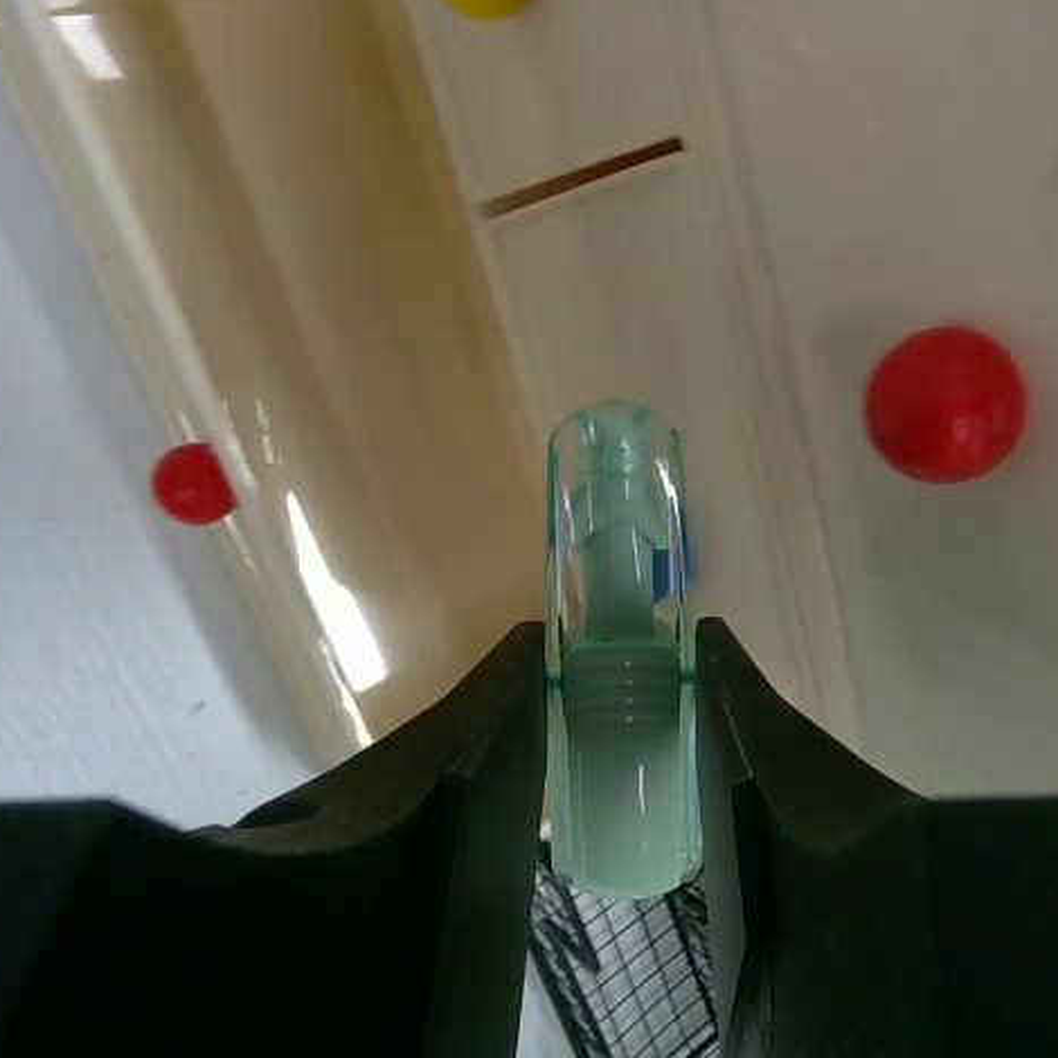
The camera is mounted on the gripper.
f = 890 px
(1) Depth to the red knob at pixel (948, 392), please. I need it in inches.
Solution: 4.1 in
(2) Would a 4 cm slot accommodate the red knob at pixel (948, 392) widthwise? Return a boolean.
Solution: true
